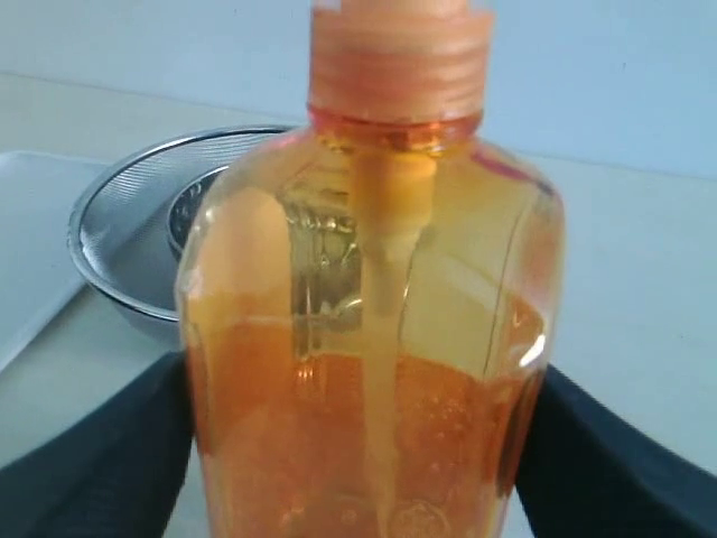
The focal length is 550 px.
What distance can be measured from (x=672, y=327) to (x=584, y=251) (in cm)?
9.3

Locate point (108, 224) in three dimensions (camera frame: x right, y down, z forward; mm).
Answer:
(-175, -14, 389)

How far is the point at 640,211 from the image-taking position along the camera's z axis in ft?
1.630

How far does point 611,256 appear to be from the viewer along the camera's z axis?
441 millimetres

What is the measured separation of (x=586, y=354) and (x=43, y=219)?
0.437 metres

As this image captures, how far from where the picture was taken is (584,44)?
1.626ft

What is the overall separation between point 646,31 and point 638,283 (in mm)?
222

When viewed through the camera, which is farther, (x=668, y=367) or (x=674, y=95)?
(x=674, y=95)

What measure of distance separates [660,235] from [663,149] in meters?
0.115

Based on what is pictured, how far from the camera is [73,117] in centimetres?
62.9

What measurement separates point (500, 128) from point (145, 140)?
1.219 ft

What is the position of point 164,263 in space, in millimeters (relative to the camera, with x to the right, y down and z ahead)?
(-134, 13, 382)

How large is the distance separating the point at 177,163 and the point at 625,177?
42.1cm

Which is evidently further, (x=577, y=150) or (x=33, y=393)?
(x=577, y=150)

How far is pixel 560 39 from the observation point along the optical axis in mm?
500

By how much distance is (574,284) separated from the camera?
0.413 meters

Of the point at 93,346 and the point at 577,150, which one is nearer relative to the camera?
the point at 93,346

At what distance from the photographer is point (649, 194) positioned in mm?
523

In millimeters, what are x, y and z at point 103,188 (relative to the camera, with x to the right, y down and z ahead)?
(-183, -40, 401)

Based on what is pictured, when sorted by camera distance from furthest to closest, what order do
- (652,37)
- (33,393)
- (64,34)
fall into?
(64,34) → (652,37) → (33,393)

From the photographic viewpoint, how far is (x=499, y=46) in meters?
0.518

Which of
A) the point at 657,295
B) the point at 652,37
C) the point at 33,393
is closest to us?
the point at 33,393

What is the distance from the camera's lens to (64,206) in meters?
0.487
